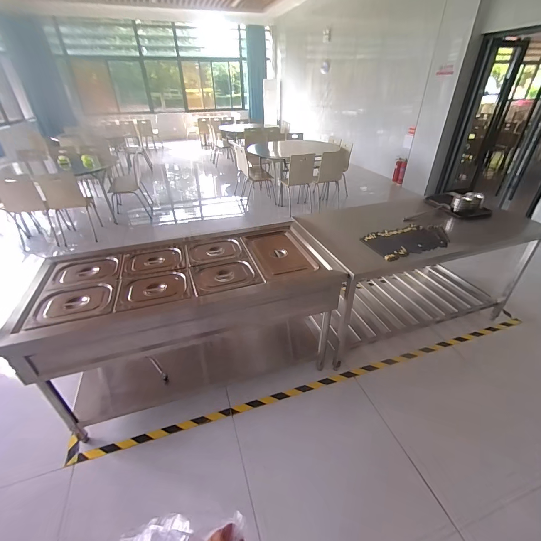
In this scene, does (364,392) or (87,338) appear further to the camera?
(364,392)

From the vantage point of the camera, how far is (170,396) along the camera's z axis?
1585 mm

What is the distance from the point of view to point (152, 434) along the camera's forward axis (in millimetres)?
1541

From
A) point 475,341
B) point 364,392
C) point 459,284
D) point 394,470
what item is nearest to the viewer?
point 394,470

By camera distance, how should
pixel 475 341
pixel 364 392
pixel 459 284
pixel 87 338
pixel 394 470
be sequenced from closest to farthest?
pixel 87 338 < pixel 394 470 < pixel 364 392 < pixel 475 341 < pixel 459 284

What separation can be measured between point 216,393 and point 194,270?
749 mm

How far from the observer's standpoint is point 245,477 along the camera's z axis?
1.395m

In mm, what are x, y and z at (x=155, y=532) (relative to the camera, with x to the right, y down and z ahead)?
(-243, 552, 595)

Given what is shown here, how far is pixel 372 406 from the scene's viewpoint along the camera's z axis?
1.642m

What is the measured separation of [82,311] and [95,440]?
765 millimetres

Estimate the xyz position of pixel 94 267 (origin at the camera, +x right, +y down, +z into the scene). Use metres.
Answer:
(-0.914, -0.014, 1.465)

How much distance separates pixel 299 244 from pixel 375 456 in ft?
3.972

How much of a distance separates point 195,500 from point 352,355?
1.282 m

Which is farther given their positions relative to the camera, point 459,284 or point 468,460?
point 459,284

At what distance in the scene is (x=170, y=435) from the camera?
5.047 ft

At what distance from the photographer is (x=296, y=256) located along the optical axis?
5.188 feet

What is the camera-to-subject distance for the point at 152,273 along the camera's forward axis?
1.375m

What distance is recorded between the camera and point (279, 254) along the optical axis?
1.607 metres

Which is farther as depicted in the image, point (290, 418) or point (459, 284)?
point (459, 284)

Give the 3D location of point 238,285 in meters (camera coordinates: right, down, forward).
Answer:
(-0.164, 0.076, 1.456)

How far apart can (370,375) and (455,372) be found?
57.4 cm

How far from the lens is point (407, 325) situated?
6.370 feet

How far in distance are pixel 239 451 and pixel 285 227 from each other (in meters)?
1.315
